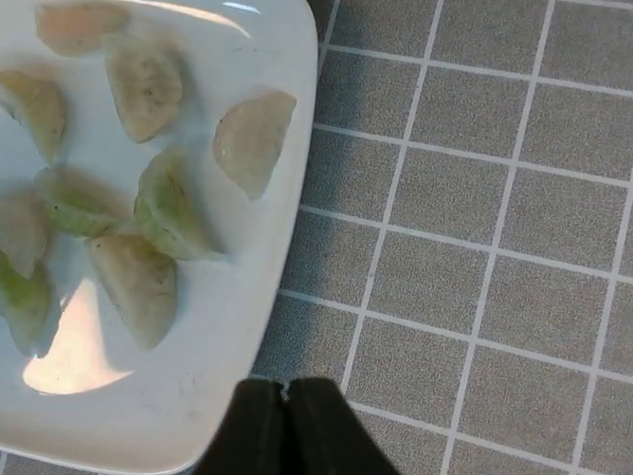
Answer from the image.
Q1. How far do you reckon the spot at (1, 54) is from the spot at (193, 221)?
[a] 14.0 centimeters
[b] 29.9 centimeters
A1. [a]

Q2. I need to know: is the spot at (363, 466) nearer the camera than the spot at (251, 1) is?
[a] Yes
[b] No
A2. [a]

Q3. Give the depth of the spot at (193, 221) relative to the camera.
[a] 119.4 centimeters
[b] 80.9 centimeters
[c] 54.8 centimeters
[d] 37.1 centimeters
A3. [d]

